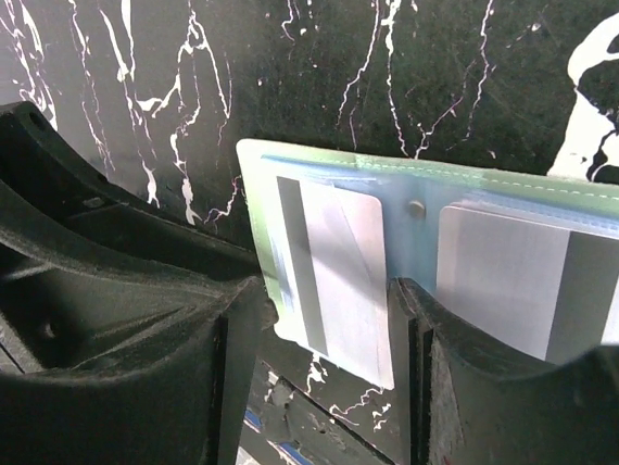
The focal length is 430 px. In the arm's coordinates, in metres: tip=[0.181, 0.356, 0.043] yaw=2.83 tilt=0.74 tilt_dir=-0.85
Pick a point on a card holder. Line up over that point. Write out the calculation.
Card holder: at (558, 276)
Going straight down, the gripper lands at: (357, 260)
Offset right in the picture ~ 0.068 m
Offset up in the picture ~ 0.022 m, ignoring height (the point only appears below the landing spot because of the viewpoint)
Picture right, in the arm's axes = (cos(yaw), sin(yaw)) = (cos(2.83), sin(2.83)) = (-0.952, 0.307)
Picture up, in the arm's axes = (-sin(yaw), cos(yaw)) = (-0.307, -0.952)
Move = offset right * picture right + offset up * picture up = 0.068 * (-0.952, 0.307) + 0.022 * (-0.307, -0.952) = (-0.071, 0.000) m
Goal = tip + move = (0.181, 0.356) + (-0.071, 0.000) = (0.110, 0.356) m
Distance to move = sqrt((-0.071)**2 + 0.000**2) = 0.071 m
Lined up before the move (within 0.02 m)? 0.071 >= 0.02, so no
